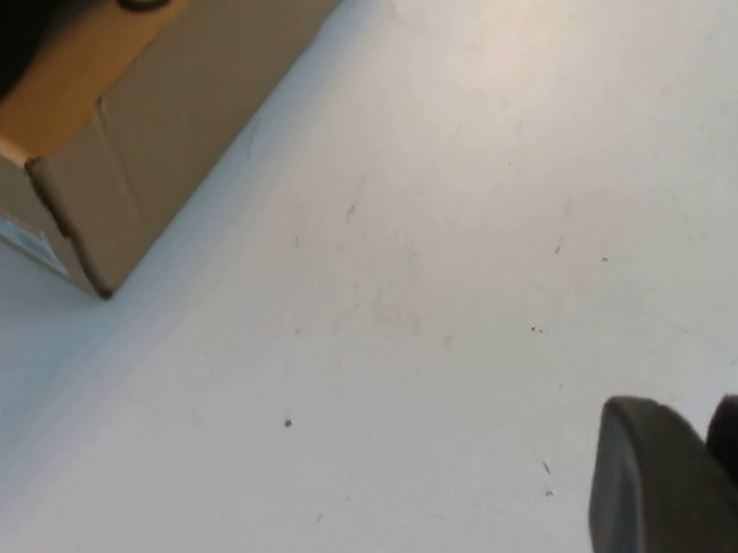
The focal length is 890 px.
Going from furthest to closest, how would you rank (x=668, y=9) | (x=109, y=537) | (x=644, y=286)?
(x=668, y=9), (x=644, y=286), (x=109, y=537)

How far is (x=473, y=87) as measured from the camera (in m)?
0.499

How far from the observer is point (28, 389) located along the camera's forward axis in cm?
41.9

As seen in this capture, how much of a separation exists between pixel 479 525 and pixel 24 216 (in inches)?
9.40

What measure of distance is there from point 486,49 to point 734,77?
0.139m

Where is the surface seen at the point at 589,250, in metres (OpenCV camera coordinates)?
(0.113, -0.014, 0.460)

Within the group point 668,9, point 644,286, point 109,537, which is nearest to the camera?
point 109,537

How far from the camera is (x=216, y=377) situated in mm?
425

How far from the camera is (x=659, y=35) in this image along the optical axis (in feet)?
1.703

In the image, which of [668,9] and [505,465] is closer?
[505,465]

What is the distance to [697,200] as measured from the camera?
475 mm

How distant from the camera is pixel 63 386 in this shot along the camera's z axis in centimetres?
42.1

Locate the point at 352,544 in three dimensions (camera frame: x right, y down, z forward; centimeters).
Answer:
(-0.7, 12.0, 39.6)

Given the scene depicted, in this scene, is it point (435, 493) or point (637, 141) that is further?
point (637, 141)

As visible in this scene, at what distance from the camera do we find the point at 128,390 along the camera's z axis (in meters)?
0.421

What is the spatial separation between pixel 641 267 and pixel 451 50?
163 mm

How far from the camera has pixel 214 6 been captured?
37.1 centimetres

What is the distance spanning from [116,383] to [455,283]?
173mm

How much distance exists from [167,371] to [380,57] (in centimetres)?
21.4

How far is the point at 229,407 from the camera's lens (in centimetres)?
41.9

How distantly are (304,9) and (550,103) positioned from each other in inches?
5.69

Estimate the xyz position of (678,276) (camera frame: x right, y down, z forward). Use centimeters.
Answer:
(15.6, 0.0, 45.6)
